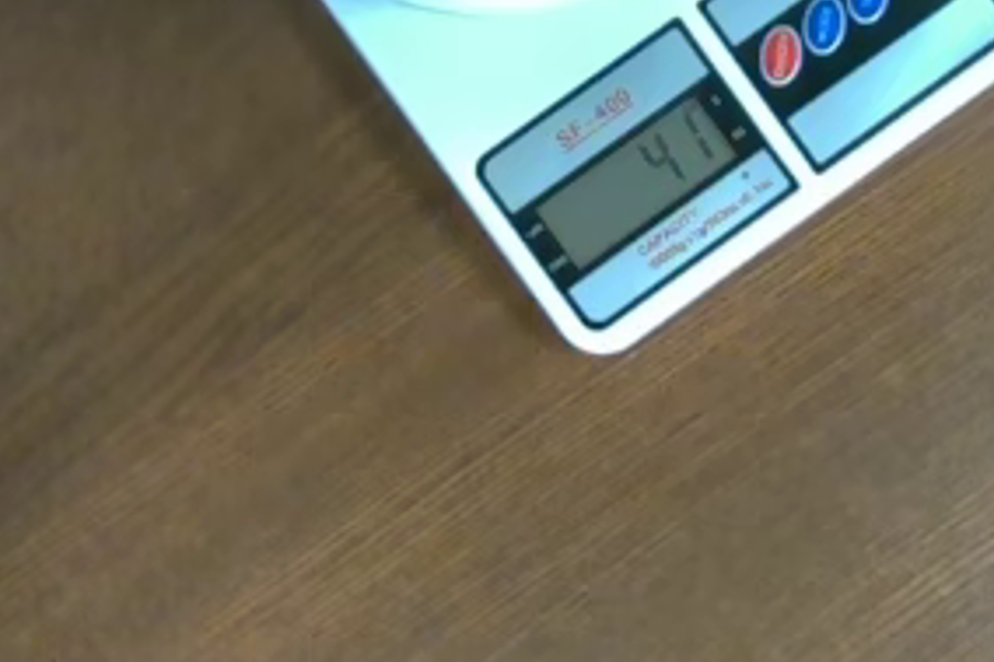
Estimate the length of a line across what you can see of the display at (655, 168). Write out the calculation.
Physical size ≈ 5.1 cm
Edge pixels: (558, 238), (715, 126)
Size in the image = √((715 − 558)² + (238 − 126)²) = 193 px
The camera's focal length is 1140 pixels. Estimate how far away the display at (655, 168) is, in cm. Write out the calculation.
Depth = focal length × physical size ÷ size in the image = 1140 × 5.1 ÷ 193 = 30.1 cm
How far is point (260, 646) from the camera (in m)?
0.312
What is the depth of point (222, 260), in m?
0.323
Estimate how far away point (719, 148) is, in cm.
30.2
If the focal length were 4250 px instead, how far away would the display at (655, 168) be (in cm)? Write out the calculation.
Depth = focal length × physical size ÷ size in the image = 4250 × 5.1 ÷ 193 = 112.3 cm
